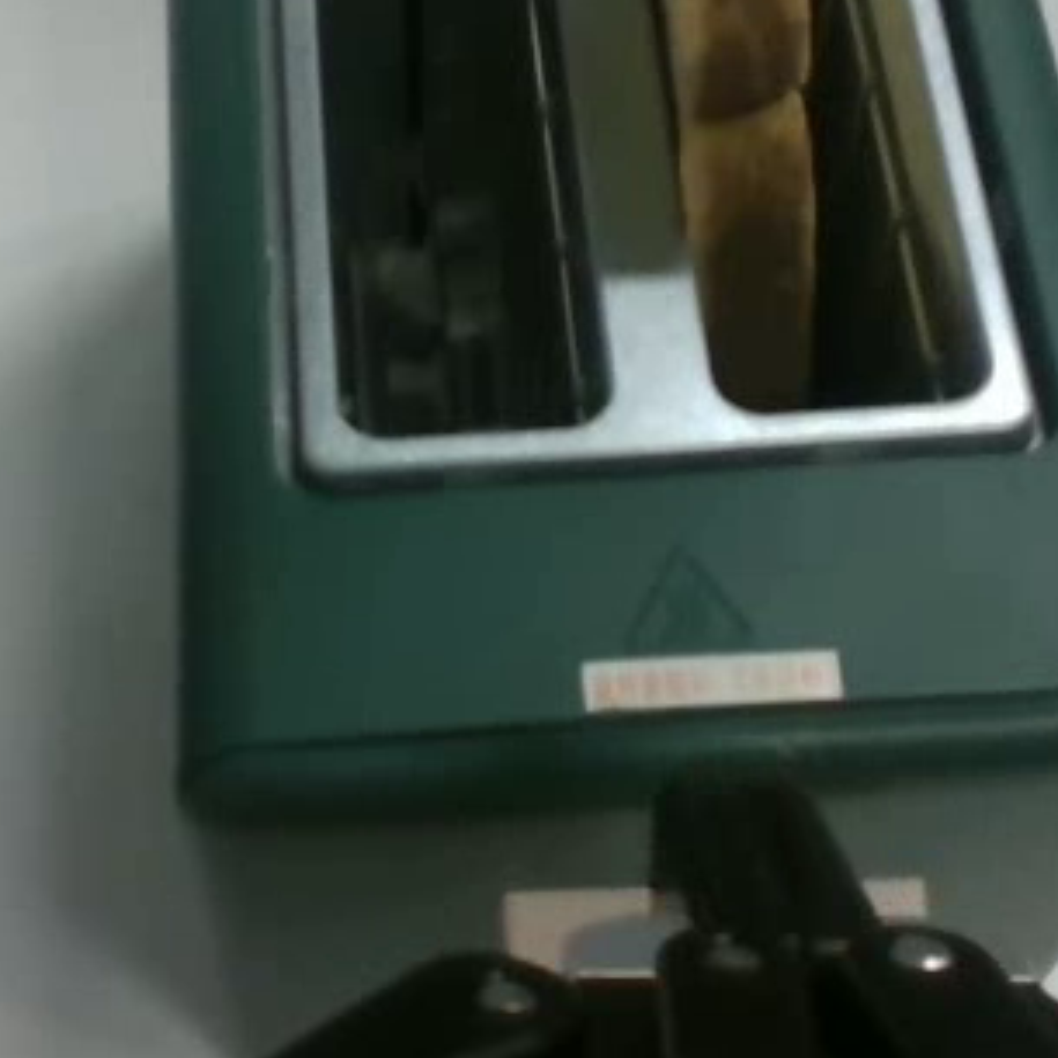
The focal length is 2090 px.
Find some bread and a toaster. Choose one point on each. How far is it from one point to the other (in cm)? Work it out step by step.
Bread: pixel (737, 29), depth: about 26.8 cm
Toaster: pixel (667, 626), depth: about 25.6 cm
Gap across the image: about 7.6 cm
Depth gap = 26.8 - 25.6 = 1.2 cm
Straight-line distance = sqrt(gap across the image^2 + depth gap^2) = sqrt(7.6^2 + 1.2^2) = 7.7 cm
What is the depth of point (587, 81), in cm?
30.1
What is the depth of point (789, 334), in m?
0.30
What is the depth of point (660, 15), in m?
0.30
